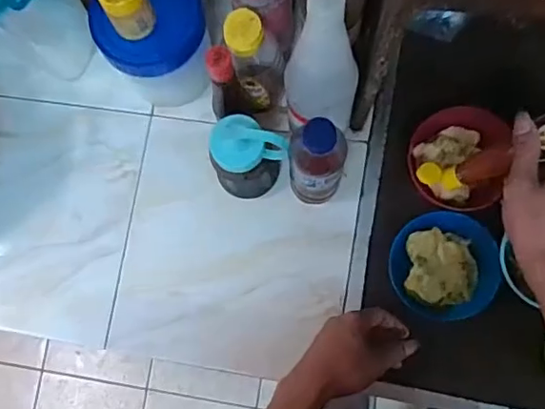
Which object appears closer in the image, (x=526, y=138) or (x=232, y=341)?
(x=526, y=138)

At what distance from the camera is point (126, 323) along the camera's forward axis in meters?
0.634

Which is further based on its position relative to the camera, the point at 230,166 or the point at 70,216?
the point at 70,216

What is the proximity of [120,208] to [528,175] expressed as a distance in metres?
0.452

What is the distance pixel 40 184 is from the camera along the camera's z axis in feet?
2.229

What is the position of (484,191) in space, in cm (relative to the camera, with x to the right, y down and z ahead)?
(24.0, -1.2, 62.0)

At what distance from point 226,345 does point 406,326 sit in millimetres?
216

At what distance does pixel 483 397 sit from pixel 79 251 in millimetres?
511

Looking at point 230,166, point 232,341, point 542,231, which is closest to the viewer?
point 542,231

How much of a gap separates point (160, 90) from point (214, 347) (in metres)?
0.333

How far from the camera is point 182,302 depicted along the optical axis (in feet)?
2.104

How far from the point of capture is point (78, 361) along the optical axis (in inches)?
54.91

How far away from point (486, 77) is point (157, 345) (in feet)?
1.735

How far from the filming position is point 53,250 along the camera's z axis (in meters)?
0.659

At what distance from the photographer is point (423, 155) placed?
2.063 ft

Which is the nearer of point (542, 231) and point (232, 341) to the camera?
point (542, 231)

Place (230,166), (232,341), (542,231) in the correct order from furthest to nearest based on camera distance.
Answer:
(232,341)
(230,166)
(542,231)

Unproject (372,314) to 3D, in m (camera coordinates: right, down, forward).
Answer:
(0.108, 0.122, 0.578)

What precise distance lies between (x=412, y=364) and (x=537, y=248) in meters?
0.216

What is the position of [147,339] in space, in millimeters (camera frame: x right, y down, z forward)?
(-155, 168, 634)

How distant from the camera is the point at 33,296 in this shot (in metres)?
0.648

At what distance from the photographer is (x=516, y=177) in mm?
484

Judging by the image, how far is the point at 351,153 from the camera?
664mm
